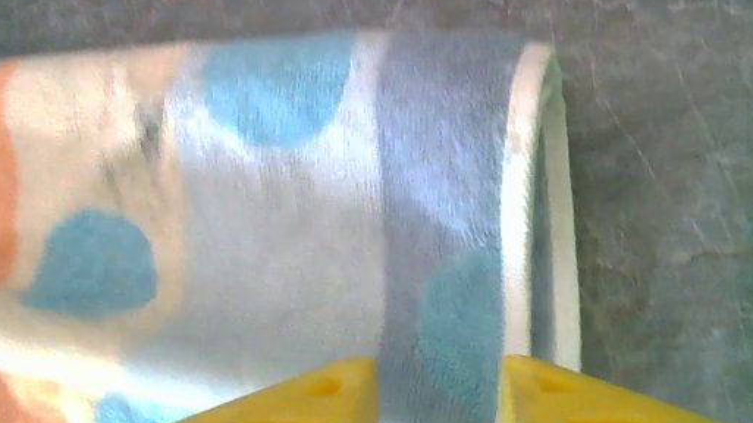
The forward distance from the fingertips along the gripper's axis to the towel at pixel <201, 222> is 6 centimetres.
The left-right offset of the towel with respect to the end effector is 6 centimetres left.
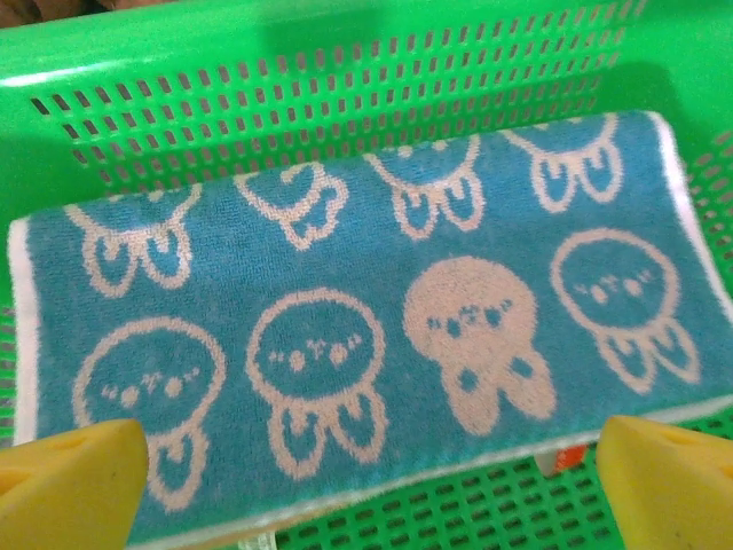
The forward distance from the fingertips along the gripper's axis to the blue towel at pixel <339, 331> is 7 centimetres.
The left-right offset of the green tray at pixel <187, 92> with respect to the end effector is 7 centimetres left.
